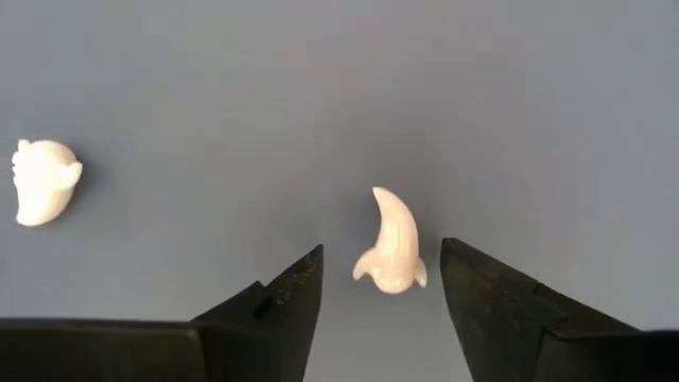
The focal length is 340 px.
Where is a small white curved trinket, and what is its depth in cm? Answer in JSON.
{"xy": [393, 263], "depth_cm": 10.5}
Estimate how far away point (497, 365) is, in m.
0.072
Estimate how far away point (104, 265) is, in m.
0.121
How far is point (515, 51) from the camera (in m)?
0.113
